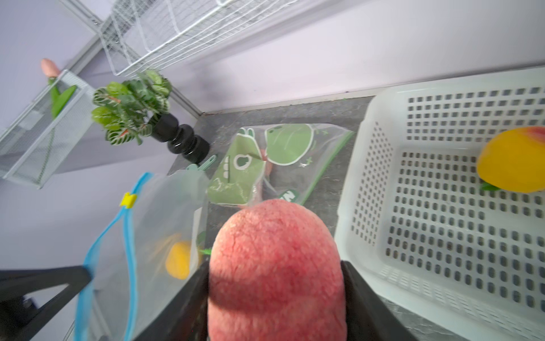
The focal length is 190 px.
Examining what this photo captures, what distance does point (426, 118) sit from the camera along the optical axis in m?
0.292

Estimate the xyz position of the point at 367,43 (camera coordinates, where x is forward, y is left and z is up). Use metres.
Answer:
(0.368, -0.181, 0.220)

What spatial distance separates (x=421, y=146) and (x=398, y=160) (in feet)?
0.136

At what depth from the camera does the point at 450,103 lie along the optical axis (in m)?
0.263

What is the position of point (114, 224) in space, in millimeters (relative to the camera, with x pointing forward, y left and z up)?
(195, 163, -56)

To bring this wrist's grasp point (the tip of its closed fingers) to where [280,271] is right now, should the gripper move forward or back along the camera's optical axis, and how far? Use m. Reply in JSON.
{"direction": "back", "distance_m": 0.024}

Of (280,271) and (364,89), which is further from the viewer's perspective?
(364,89)

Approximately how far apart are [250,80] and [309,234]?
1.917 feet

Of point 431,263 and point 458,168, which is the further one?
point 458,168

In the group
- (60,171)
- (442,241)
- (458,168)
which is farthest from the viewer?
(60,171)

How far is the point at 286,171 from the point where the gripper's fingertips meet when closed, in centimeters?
27.0

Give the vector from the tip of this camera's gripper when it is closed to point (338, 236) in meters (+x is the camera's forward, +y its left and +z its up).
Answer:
(0.140, -0.079, -0.030)

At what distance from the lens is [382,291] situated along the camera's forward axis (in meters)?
0.193

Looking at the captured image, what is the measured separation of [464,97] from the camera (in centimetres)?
25.1

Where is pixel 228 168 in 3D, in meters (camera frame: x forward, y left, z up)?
(0.429, 0.101, -0.006)

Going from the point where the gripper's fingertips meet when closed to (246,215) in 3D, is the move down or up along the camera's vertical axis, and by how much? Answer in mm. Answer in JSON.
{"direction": "up", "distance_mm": 30}

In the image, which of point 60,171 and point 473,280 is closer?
point 473,280

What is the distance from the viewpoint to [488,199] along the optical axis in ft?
0.838

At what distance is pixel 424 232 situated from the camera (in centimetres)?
27.3

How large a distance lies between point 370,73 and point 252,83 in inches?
13.23

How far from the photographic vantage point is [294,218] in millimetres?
82

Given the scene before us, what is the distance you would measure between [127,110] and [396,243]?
63.8cm

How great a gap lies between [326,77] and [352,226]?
35.7cm

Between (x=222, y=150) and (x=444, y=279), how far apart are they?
59.2 cm

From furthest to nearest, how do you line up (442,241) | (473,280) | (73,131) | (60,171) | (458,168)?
(60,171) > (73,131) > (458,168) > (442,241) > (473,280)

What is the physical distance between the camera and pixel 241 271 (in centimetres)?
7.3

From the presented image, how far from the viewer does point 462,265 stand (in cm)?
24.0
